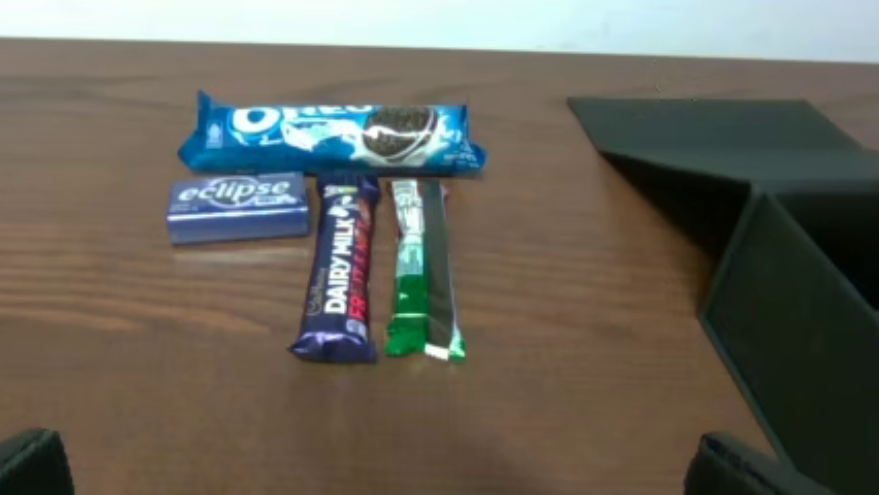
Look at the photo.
Prompt: Which way to the blue Oreo pack @ (401, 139) from the tool tip, left or right?
Response: I'd say right.

Prompt: Give the along-axis distance from the fingertip plane to the blue Oreo pack @ (401, 139).
Response: 32 centimeters.

